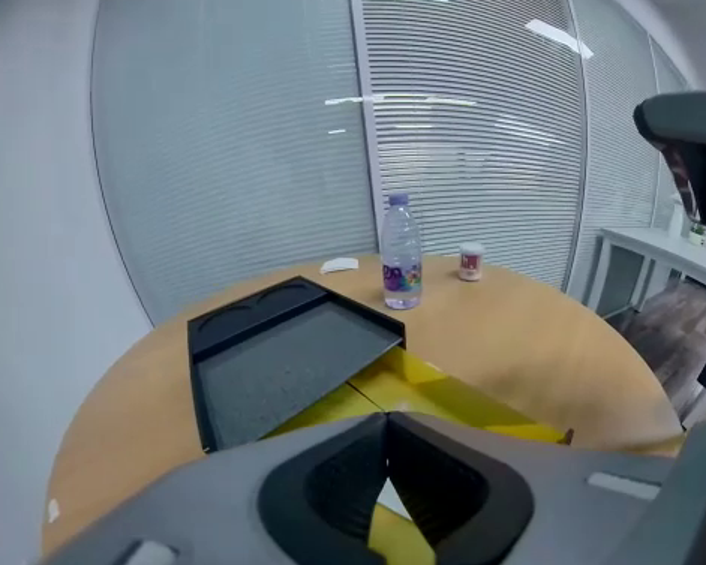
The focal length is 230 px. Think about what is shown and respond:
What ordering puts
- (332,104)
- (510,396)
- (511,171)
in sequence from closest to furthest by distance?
(510,396)
(332,104)
(511,171)

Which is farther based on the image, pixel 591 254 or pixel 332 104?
pixel 591 254

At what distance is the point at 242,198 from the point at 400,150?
0.590m

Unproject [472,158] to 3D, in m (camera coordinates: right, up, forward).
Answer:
(0.459, 0.511, 0.768)

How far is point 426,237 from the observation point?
88.2 cm

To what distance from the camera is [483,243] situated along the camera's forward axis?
0.906 metres

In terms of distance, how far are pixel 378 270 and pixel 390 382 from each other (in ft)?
1.364

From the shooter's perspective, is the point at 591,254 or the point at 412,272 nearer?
the point at 412,272

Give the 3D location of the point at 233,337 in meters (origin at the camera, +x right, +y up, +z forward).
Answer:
(-0.150, -0.066, 0.265)

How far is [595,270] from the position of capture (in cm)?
96.0

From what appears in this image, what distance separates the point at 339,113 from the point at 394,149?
0.229 m

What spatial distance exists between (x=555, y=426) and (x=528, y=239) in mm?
1079

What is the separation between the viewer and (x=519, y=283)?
16.72 inches

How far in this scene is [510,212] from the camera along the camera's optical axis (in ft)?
2.810

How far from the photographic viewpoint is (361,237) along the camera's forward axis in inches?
34.09

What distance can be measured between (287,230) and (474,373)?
77.7 cm

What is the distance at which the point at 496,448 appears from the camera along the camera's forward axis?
55 millimetres

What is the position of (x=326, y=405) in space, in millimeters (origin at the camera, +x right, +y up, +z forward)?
(-33, -136, 232)

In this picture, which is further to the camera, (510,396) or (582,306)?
(582,306)

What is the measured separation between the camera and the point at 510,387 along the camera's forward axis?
0.653 feet

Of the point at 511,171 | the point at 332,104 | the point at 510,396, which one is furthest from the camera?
the point at 511,171

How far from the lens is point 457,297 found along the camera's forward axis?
0.416 metres

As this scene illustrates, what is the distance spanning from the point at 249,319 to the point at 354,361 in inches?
6.59
